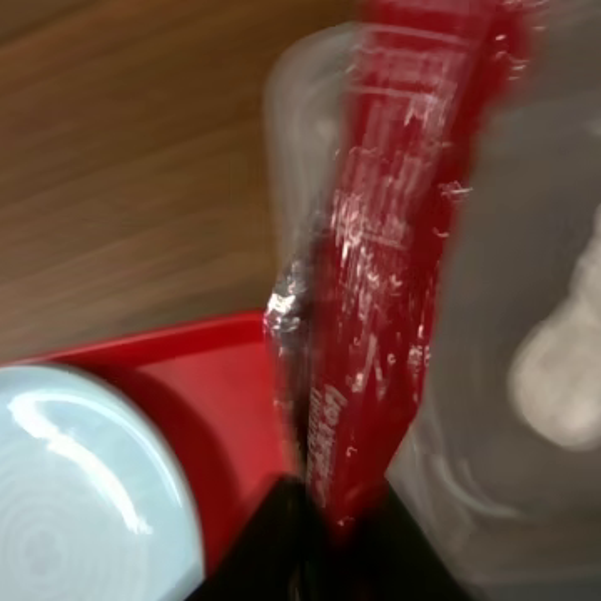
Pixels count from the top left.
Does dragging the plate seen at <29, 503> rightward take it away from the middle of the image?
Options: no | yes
no
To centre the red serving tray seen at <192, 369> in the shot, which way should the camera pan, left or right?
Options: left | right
left
